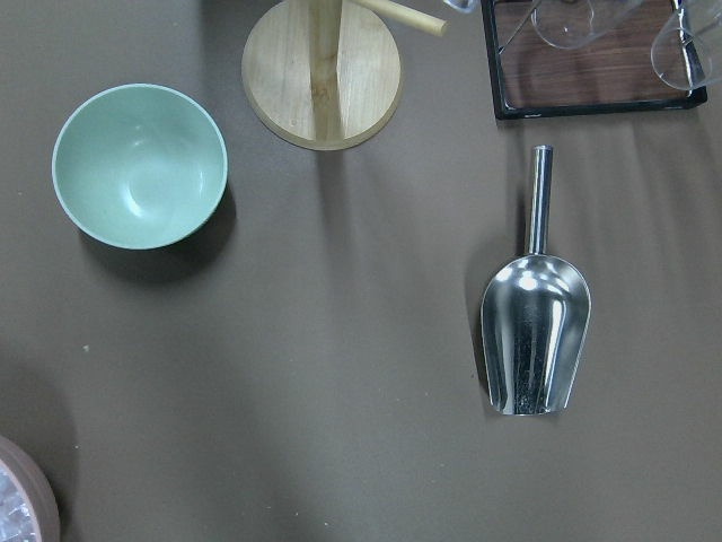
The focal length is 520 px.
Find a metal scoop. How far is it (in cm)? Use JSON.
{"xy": [537, 302], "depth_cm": 45.7}
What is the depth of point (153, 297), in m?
0.46
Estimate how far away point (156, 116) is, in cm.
44.0
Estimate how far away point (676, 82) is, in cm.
49.9
